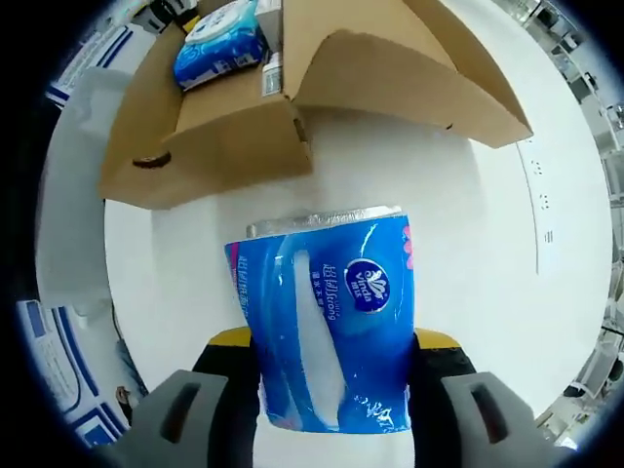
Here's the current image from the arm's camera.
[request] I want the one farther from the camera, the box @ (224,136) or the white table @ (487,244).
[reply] the white table
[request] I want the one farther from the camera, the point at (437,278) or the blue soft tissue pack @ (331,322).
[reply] the point at (437,278)
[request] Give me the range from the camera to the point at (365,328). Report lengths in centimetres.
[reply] 7.3 centimetres
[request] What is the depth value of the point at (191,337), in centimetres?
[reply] 15.3 centimetres
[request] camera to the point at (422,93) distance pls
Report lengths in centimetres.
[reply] 5.6 centimetres
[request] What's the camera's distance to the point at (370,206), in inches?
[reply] 5.7 inches
